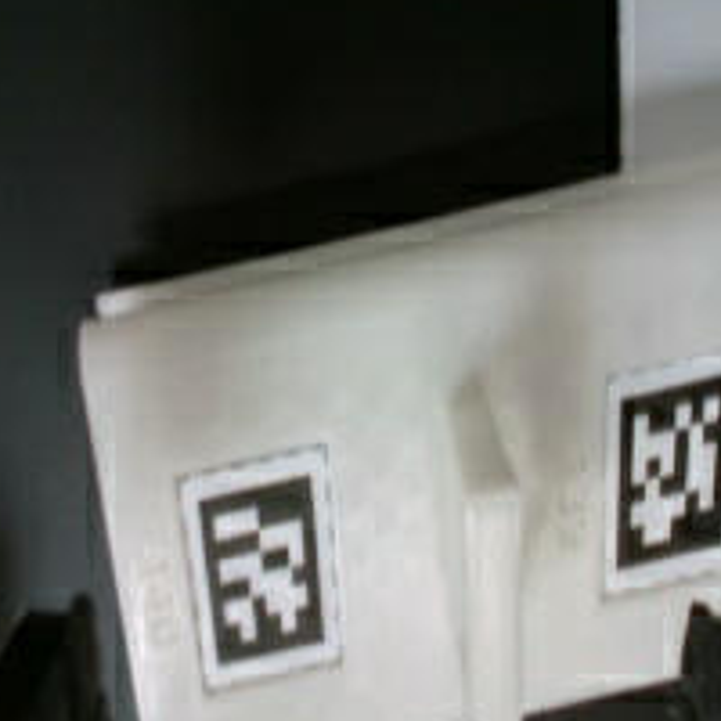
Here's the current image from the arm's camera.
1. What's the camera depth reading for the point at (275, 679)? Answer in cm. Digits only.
10.5
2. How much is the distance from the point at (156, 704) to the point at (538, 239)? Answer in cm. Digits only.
8.2
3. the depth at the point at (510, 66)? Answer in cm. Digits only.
9.9
